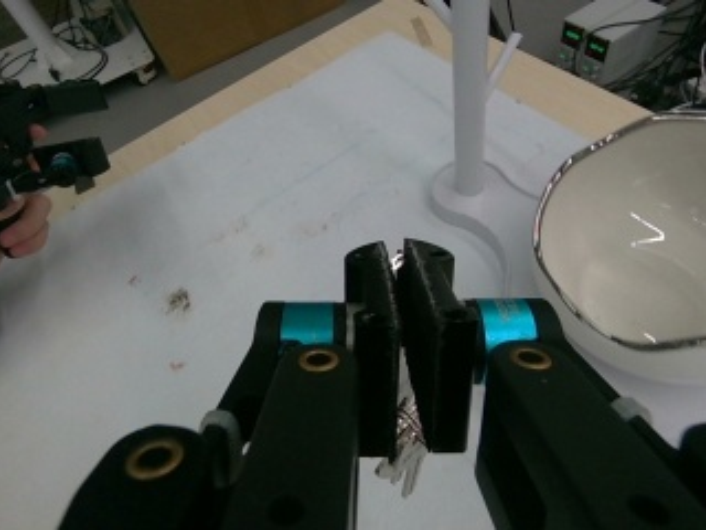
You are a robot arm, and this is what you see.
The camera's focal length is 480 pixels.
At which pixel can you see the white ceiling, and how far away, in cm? Not visible.
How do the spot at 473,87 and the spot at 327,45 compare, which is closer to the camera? The spot at 473,87.
